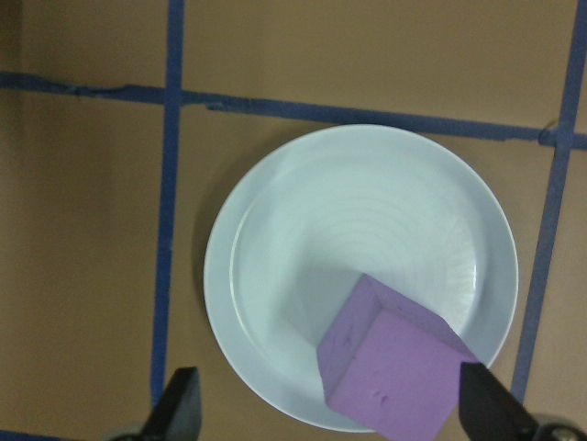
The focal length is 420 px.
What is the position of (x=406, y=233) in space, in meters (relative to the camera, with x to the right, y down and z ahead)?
(0.068, 0.009, 0.262)

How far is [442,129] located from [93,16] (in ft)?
0.730

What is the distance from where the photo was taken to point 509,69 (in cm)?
25.4

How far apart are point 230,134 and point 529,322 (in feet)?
0.748

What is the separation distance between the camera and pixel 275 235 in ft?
0.867

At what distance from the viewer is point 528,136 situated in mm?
260

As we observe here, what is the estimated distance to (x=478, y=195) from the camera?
0.256m

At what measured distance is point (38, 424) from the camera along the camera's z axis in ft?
0.953

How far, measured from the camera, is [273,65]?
257 millimetres

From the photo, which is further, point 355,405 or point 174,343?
point 174,343

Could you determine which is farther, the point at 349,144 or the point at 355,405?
the point at 349,144

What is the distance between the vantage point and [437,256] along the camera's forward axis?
0.866 feet

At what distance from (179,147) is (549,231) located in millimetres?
239

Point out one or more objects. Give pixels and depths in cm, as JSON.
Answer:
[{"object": "pale plate", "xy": [349, 210], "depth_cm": 26.2}, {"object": "purple block", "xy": [394, 372], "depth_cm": 20.9}]

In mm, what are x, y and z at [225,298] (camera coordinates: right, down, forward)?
(-45, 49, 264)

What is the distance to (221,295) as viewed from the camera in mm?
263

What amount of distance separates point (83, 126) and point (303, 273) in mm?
165
